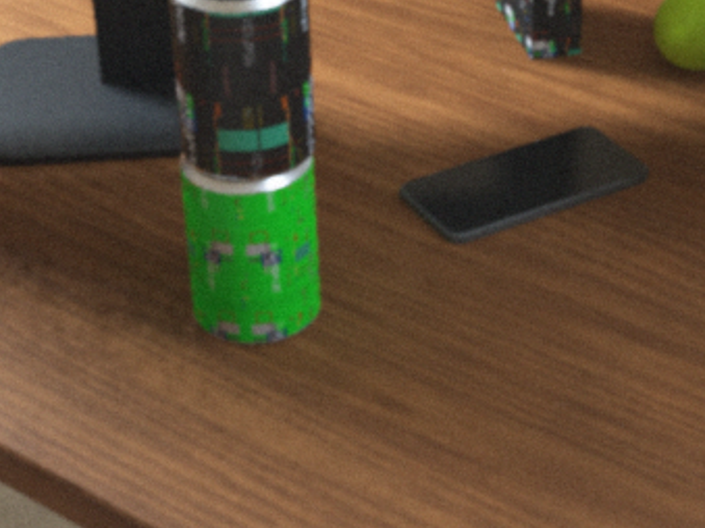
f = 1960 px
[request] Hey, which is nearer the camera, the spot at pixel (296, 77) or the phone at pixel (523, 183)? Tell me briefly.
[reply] The closer one is the spot at pixel (296, 77).
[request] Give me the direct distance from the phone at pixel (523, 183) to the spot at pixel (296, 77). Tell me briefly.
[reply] About 10 inches apart.
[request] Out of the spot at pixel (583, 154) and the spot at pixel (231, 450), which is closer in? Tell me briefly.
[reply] It's the spot at pixel (231, 450).
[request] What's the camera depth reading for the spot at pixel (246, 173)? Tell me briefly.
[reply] I'd say 42 inches.
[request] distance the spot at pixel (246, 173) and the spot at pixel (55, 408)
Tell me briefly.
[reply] Best guess: 7 inches.
